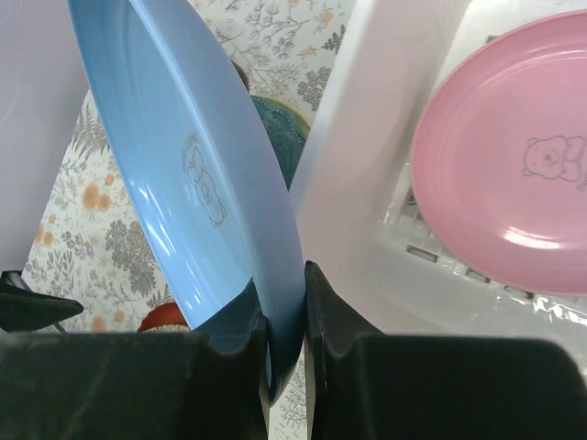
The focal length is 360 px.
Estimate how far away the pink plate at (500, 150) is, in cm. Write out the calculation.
Real size ≈ 18.4 cm
Edge pixels: (499, 38), (499, 280)
Size in the image = 280 - 38 = 242 px
Distance = focal length * real size / size in the image = 360 * 18.4 / 242 = 27.4 cm
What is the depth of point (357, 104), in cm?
23.6
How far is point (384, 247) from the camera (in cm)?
34.1
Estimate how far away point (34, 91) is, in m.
0.613
